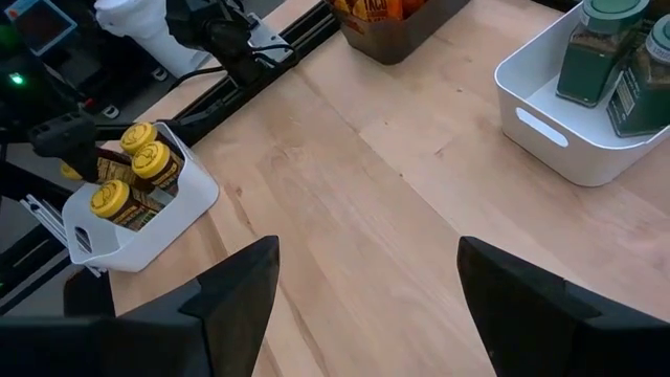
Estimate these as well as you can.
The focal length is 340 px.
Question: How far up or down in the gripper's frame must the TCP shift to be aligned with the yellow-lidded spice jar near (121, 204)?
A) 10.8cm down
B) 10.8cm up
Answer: A

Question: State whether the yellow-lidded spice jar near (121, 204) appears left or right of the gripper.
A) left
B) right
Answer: A

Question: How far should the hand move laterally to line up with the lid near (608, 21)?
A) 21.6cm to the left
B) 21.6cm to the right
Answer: B

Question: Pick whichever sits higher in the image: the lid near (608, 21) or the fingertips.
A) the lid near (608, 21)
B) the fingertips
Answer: A

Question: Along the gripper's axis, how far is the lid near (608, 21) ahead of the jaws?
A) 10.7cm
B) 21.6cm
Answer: B

